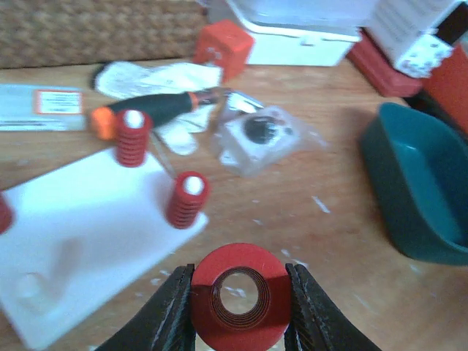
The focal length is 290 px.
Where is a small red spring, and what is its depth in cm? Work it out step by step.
Location: (191, 193)
Edge pixels: (171, 195), (203, 205)
Apparent span = √((203 - 171)² + (205 - 195)²) = 34 px
True span ≈ 2.7 cm
Depth = focal length × true span / apparent span = 290 × 2.7 / 34 = 23.0 cm
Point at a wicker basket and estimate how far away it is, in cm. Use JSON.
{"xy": [42, 32], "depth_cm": 29.2}
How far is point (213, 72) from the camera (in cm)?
38.5
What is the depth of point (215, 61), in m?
0.41
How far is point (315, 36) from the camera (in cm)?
47.5
